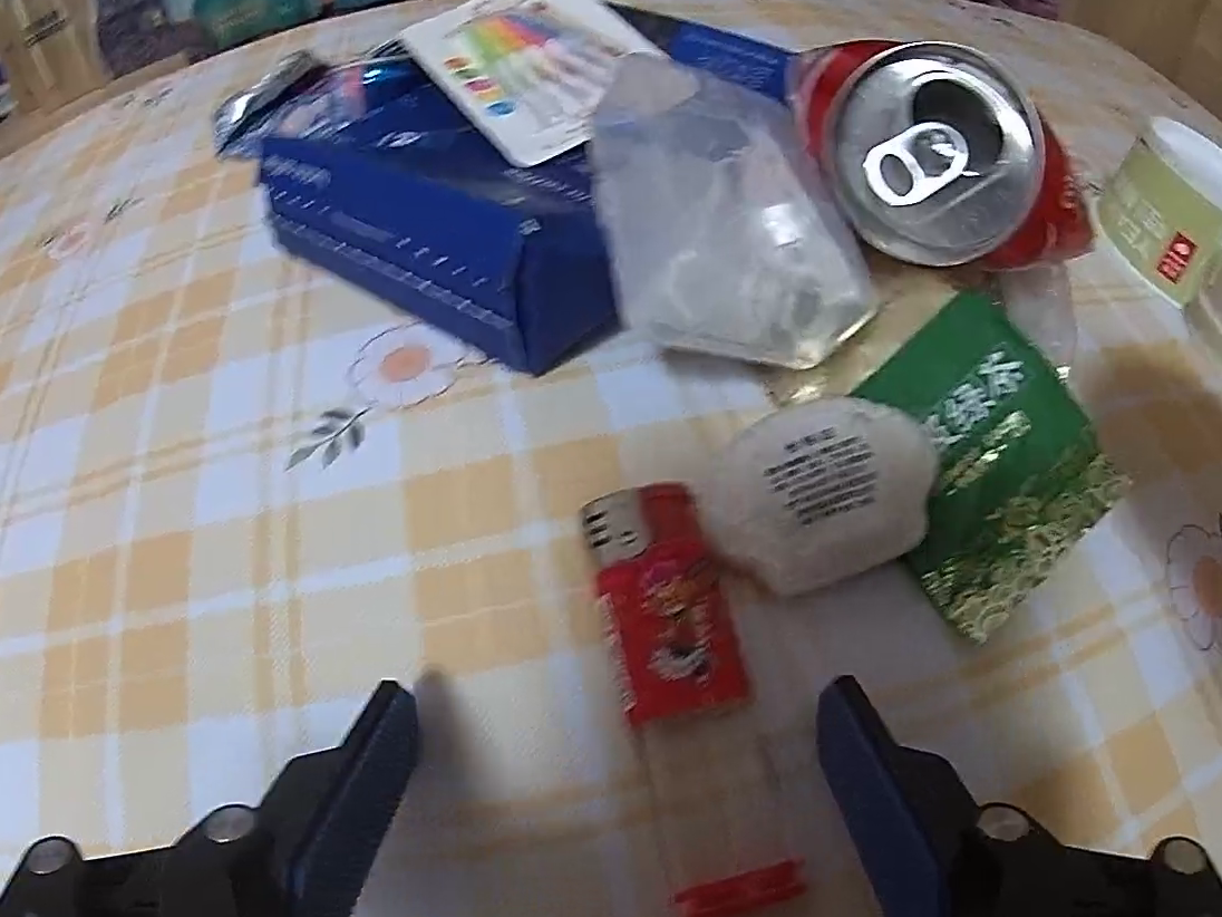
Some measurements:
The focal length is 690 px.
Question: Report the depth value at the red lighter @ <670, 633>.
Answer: 12.3 cm

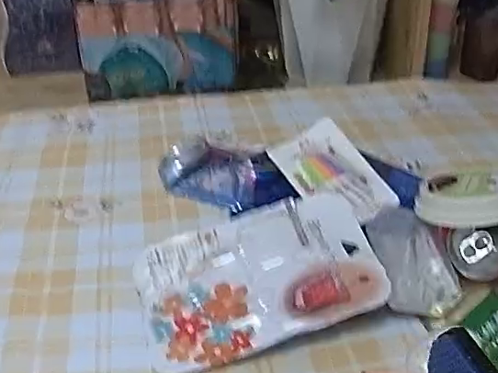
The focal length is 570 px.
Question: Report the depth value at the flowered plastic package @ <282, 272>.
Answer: 37.5 cm

